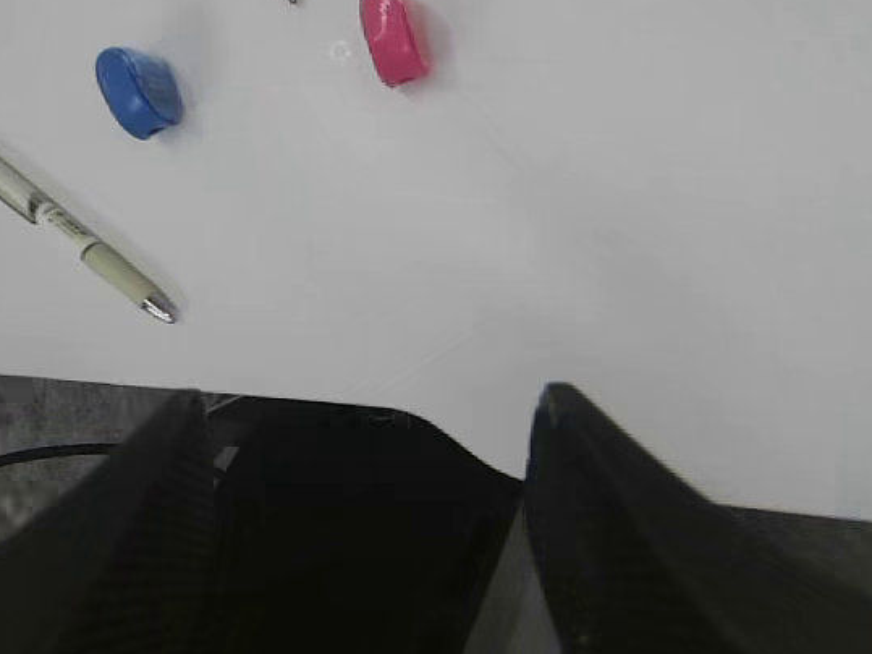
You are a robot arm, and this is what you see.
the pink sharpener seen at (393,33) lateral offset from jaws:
right by 1.6 cm
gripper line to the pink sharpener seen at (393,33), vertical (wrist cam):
up by 2.0 cm
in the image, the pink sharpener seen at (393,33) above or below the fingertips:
above
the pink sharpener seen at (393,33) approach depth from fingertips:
21.3 cm
